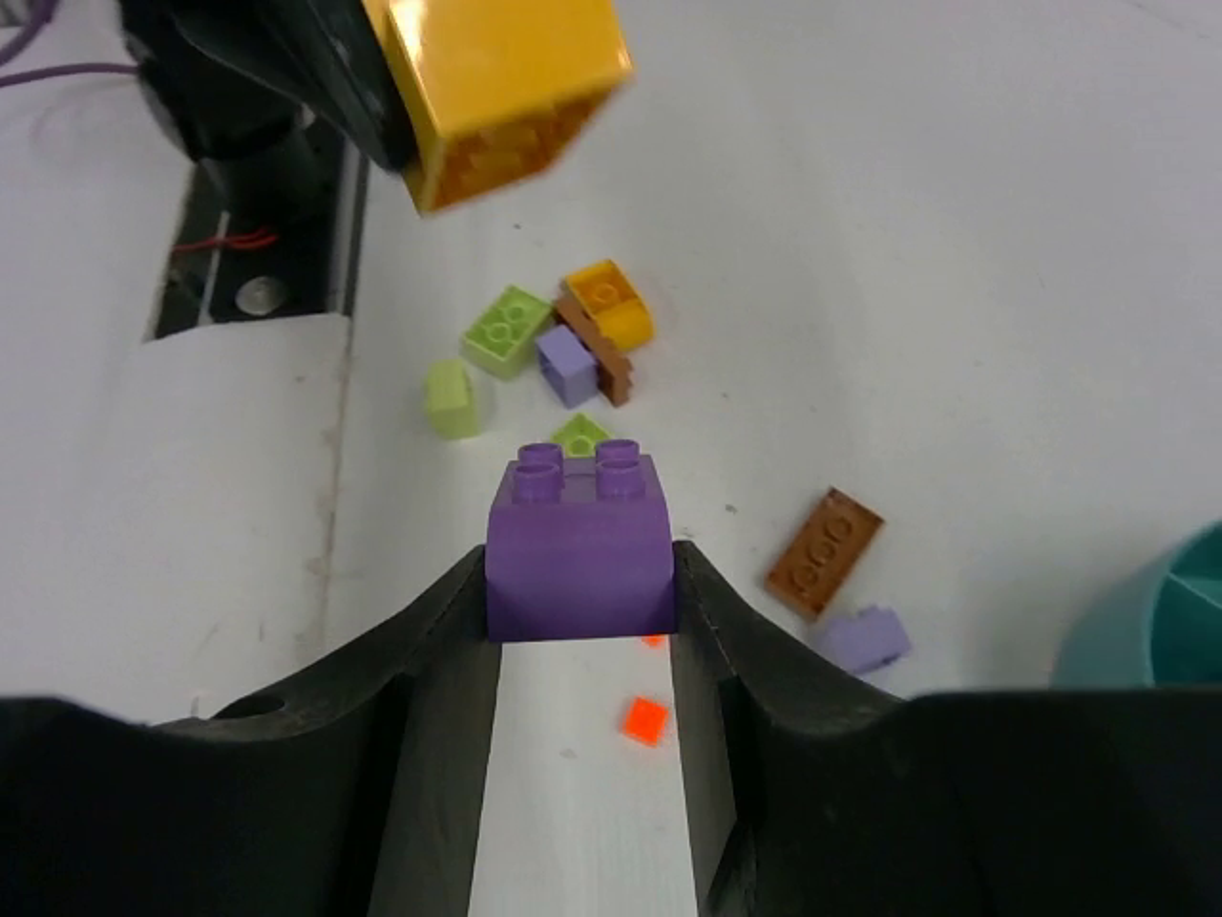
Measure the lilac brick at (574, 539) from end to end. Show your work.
Actual size: about 3.1 cm
Edge pixels: (488, 543), (669, 536)
Size in pixels = sqrt((669 - 488)^2 + (543 - 536)^2) = 181 px
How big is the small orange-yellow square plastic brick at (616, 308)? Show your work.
Actual size: about 5.7 cm
Edge pixels: (586, 269), (643, 343)
Size in pixels = sqrt((643 - 586)^2 + (343 - 269)^2) = 93 px
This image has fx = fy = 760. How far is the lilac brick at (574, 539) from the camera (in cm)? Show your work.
Distance = focal length * actual size / size in pixels = 760 * 3.1 / 181 = 13.0 cm
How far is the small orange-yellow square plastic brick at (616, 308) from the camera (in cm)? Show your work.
Distance = focal length * actual size / size in pixels = 760 * 5.7 / 93 = 46.6 cm
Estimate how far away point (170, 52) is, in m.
0.372
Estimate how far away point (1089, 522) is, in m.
0.382
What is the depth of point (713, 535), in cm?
38.5
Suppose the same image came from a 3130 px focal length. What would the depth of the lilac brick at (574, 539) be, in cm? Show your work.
Distance = focal length * actual size / size in pixels = 3130 * 3.1 / 181 = 53.6 cm
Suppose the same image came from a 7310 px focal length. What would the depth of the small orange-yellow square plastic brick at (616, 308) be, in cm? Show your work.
Distance = focal length * actual size / size in pixels = 7310 * 5.7 / 93 = 448.0 cm
